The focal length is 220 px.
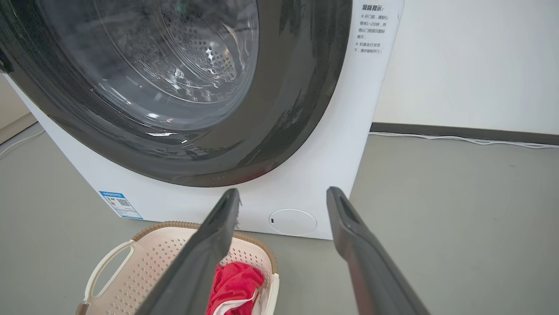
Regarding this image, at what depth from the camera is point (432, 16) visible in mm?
670

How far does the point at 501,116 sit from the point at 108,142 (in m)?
1.343

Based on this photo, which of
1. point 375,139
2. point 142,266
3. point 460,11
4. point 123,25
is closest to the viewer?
point 123,25

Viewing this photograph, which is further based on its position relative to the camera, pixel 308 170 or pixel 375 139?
pixel 375 139

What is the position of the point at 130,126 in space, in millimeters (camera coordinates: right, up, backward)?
(-280, 90, -399)

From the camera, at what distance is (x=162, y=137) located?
402 millimetres

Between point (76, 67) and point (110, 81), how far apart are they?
5.1cm

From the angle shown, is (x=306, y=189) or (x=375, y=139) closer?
(x=306, y=189)

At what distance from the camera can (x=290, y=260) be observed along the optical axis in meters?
0.568

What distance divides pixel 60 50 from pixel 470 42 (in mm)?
1102

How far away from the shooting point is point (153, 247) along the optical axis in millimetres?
476

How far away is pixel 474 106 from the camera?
84.6cm

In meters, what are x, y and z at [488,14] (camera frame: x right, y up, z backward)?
(0.665, 0.507, -0.633)

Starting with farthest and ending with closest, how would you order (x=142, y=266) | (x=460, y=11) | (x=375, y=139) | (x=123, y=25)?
(x=375, y=139)
(x=460, y=11)
(x=142, y=266)
(x=123, y=25)

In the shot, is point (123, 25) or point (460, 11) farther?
point (460, 11)

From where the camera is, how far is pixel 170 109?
395 mm

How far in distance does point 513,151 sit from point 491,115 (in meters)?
0.205

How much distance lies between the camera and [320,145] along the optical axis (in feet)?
1.259

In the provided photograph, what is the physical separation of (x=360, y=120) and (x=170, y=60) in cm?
32.9

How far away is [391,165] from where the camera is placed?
2.762 ft

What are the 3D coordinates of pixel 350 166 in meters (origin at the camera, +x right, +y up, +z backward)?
(0.136, 0.015, -0.409)

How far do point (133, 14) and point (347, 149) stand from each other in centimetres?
40.3

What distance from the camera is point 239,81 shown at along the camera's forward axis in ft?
1.119
